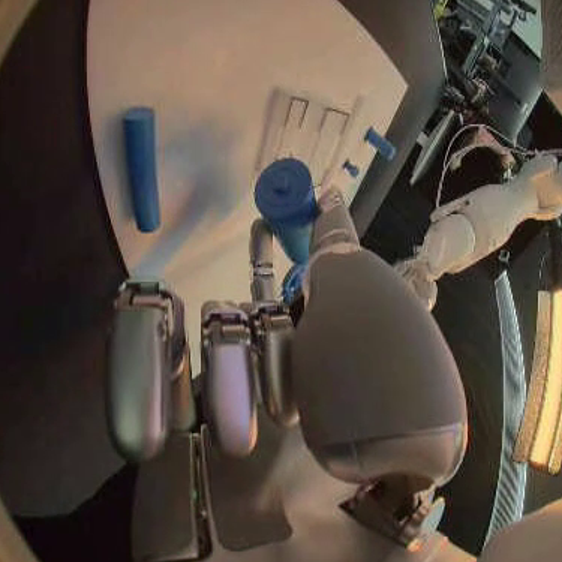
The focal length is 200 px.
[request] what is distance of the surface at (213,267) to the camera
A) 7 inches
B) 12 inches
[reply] A
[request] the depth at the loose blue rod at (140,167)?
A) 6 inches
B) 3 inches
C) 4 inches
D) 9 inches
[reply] B
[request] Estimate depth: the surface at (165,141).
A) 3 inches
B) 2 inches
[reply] A
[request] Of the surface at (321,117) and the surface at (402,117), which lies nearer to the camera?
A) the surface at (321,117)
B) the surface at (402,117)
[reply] A
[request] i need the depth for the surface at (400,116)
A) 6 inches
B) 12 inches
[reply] B
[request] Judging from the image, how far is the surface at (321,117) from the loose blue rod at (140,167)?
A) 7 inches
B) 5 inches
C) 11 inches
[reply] B
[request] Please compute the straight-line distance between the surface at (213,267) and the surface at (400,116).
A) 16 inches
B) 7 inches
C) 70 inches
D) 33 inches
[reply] A
